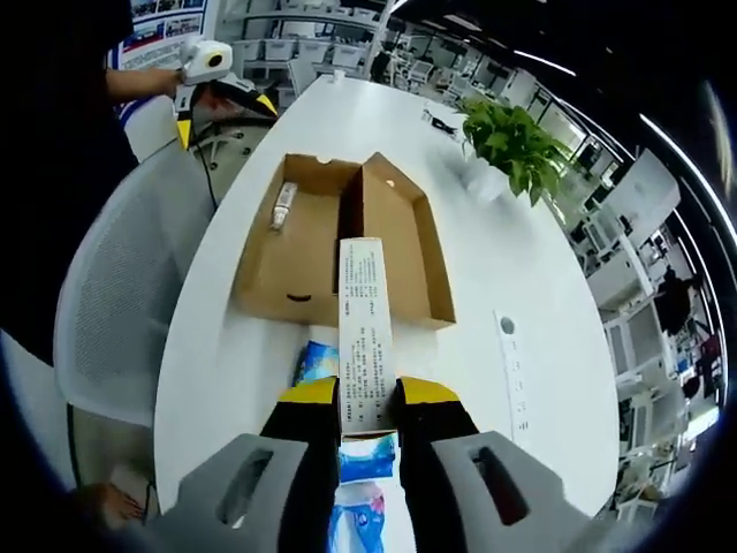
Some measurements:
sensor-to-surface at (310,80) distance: 106.8 cm
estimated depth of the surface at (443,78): 433.5 cm
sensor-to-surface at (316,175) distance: 44.7 cm
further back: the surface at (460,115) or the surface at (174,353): the surface at (460,115)
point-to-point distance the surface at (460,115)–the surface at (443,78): 494.7 cm
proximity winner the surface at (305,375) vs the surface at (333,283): the surface at (305,375)
